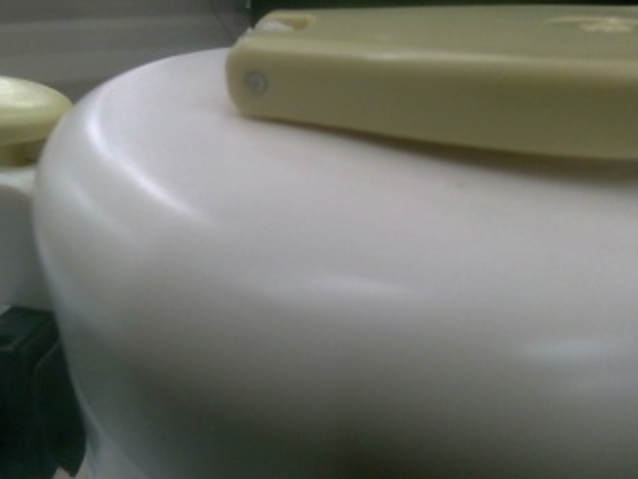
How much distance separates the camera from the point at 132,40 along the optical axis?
1.232 m

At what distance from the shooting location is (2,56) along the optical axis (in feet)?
3.430

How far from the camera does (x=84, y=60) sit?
1.181 metres

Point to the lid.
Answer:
(359, 300)

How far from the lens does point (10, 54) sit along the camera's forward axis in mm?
1054

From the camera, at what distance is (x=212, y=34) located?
1400 millimetres
